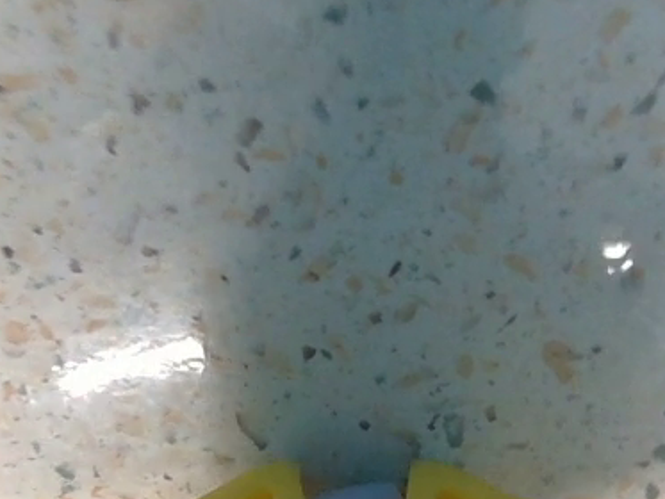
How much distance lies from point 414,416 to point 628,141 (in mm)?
42

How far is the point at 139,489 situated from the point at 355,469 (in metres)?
0.030

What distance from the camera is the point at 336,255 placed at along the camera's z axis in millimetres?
82

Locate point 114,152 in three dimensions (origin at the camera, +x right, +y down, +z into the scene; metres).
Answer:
(-0.025, -0.011, 0.079)

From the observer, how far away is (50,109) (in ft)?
0.257

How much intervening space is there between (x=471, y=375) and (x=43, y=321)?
54 millimetres

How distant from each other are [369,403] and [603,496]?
0.111 ft

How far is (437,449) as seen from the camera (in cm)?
9.1

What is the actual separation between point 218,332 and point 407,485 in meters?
0.031

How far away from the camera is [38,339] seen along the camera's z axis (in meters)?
0.089

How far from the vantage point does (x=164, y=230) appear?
82mm

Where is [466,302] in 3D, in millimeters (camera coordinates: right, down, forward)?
(16, 6, 83)

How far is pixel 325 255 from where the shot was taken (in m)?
0.082

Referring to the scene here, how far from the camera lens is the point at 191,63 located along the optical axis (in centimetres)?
7.5

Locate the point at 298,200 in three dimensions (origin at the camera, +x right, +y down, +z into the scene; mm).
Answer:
(-4, -6, 80)

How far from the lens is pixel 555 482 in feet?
0.300

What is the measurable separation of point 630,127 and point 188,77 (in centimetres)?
4.8

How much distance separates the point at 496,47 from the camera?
7.2cm
